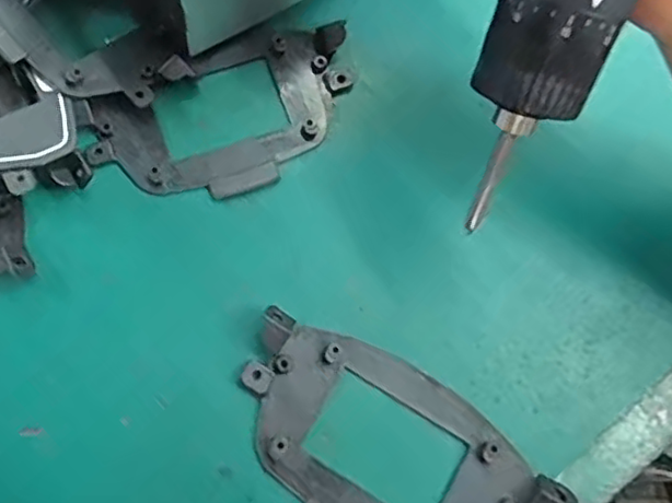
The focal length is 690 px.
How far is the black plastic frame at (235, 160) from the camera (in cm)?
29.1
